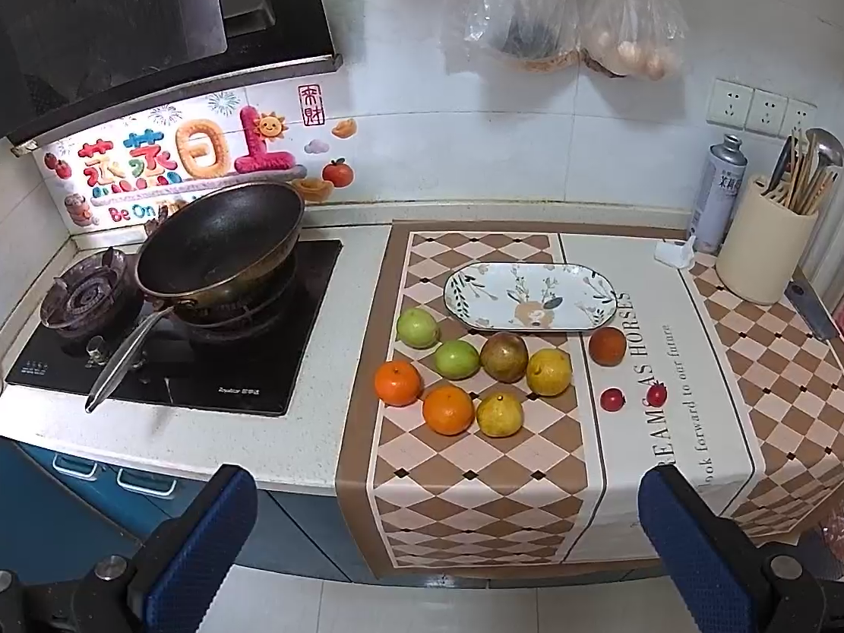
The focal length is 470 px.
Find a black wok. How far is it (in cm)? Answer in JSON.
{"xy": [220, 245], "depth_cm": 76.6}
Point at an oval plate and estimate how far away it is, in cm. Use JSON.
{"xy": [486, 293], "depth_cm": 75.2}
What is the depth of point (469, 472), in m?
0.543
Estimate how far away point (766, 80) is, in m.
0.624
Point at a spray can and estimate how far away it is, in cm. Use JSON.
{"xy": [727, 163], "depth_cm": 69.2}
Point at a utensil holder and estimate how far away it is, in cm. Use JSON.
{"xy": [765, 245], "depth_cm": 65.2}
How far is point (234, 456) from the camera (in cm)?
56.3
